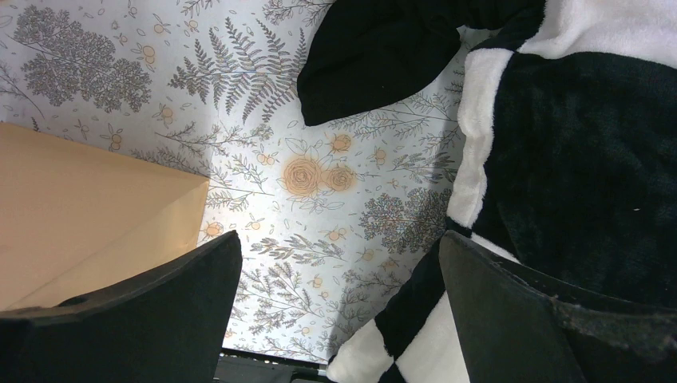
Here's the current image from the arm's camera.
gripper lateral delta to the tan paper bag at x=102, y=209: left 16 cm
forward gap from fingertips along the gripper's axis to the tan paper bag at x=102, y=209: 6 cm
